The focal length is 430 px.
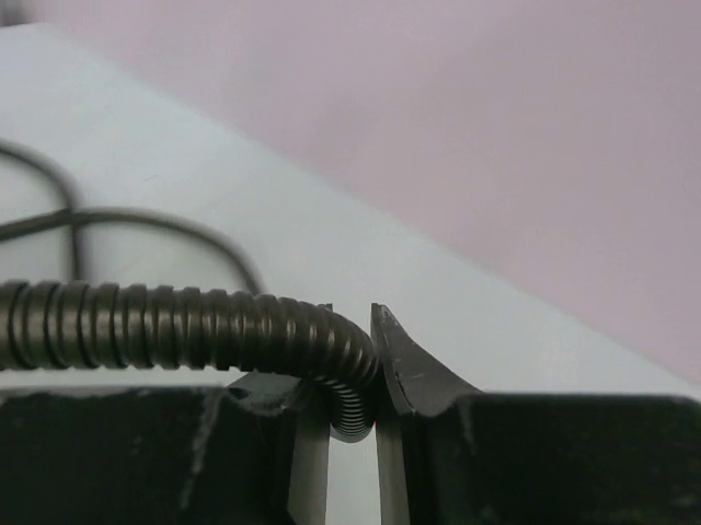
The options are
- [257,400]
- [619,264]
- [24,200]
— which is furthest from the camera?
[619,264]

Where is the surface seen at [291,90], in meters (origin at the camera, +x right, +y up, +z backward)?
(-0.074, 0.205, -0.498)

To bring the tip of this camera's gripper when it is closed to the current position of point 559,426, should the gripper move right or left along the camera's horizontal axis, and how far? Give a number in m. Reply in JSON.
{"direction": "right", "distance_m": 0.017}

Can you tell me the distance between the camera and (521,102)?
0.40m

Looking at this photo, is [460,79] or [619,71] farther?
[460,79]

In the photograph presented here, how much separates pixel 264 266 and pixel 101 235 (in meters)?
0.15

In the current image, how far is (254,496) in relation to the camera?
50 millimetres

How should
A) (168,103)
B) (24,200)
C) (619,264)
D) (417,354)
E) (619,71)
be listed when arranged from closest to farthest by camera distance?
(417,354)
(619,71)
(24,200)
(619,264)
(168,103)

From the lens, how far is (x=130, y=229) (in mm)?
397

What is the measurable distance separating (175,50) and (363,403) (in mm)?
582

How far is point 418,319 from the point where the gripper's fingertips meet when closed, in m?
0.28

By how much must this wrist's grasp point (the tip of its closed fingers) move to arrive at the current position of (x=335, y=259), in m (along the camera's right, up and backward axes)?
(-0.019, 0.023, -0.298)

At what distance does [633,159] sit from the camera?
15.09 inches

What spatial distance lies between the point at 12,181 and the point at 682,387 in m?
0.71

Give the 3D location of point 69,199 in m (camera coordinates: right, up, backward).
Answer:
(-0.267, 0.062, -0.396)

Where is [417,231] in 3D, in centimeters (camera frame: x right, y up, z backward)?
(7.6, 4.2, -52.4)

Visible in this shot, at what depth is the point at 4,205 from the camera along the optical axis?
1.227 ft

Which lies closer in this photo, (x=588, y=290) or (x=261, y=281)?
(x=261, y=281)

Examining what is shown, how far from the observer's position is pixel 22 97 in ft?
1.59

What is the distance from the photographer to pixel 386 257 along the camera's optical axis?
47.3 centimetres

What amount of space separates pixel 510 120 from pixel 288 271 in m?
0.26

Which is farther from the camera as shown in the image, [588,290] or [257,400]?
[588,290]

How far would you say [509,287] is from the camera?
499 millimetres

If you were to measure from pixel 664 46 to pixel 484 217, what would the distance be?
0.21 meters

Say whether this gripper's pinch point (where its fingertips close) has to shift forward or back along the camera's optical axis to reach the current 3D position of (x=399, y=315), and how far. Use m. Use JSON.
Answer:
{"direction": "forward", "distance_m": 0.268}

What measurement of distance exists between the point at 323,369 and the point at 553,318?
45.7 cm

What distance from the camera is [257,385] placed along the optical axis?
8.1 centimetres
